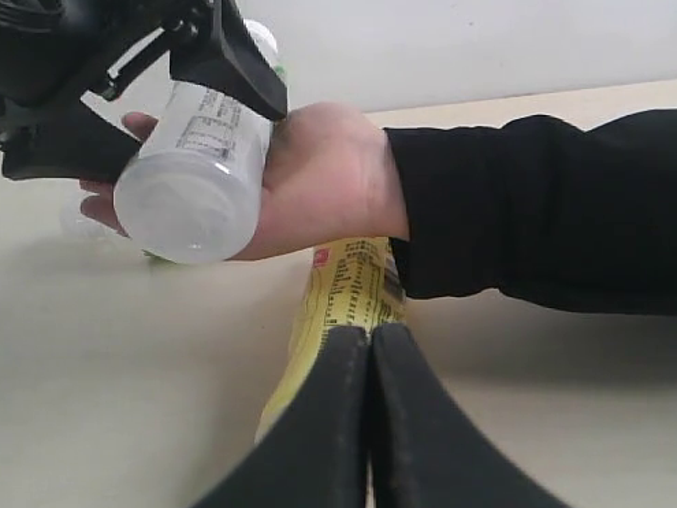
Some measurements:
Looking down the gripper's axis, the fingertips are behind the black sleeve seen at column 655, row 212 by 17 cm.
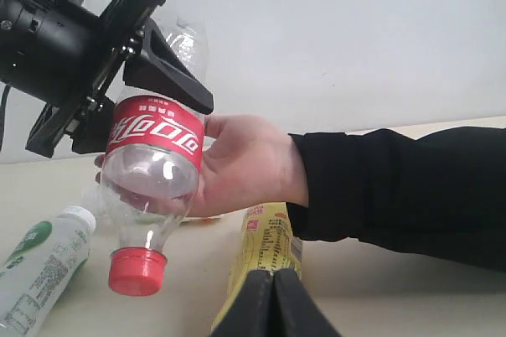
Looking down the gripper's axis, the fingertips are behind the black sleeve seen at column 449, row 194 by 16 cm.
